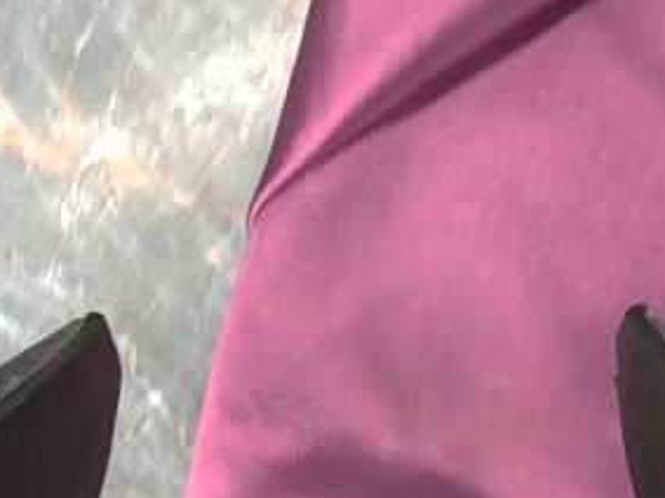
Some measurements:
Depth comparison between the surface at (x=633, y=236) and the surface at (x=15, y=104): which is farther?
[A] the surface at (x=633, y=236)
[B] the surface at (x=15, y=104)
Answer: B
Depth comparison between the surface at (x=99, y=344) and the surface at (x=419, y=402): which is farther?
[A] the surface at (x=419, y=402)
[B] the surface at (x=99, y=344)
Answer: A
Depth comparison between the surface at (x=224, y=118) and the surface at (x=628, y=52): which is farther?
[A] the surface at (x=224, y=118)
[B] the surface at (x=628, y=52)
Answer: A
